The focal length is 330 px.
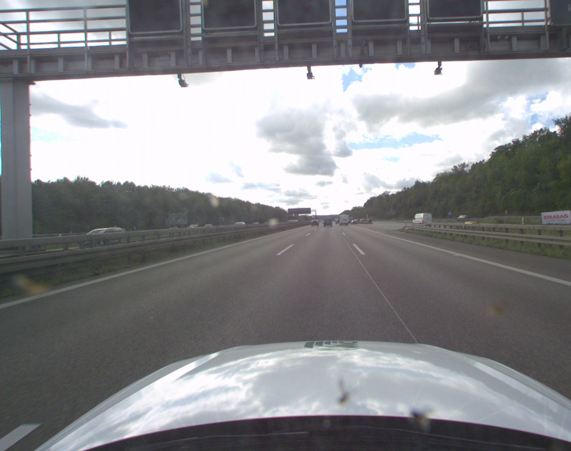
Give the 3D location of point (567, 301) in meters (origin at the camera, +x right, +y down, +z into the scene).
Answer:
(5.00, 1.34, 5.23)

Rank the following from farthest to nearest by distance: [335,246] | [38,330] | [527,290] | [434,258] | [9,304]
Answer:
[335,246] > [434,258] > [9,304] > [527,290] > [38,330]

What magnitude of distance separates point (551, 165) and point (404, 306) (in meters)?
85.1

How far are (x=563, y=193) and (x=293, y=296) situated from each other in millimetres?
72427

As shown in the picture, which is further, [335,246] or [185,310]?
[335,246]

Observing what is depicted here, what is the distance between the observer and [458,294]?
6095mm

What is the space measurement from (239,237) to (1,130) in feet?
64.7

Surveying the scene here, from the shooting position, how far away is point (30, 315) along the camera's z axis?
6099 millimetres

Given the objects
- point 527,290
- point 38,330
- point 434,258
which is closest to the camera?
point 38,330

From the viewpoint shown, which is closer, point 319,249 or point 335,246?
point 319,249

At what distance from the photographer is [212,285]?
26.3 ft

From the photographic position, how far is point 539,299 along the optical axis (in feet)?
17.8

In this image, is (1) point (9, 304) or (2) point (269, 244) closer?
(1) point (9, 304)

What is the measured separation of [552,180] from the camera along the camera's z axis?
6345cm

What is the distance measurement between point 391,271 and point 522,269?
3.84 meters

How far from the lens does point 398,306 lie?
5512mm

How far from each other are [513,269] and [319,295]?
20.9 ft

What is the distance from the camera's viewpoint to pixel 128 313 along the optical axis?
19.1 ft

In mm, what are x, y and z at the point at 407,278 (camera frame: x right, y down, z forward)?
(3129, 1334, 8000)

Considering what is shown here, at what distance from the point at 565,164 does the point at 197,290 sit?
78.5 meters

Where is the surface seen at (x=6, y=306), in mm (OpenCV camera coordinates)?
(-5152, 1491, 6940)

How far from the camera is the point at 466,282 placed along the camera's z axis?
7276mm

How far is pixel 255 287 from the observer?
766 centimetres
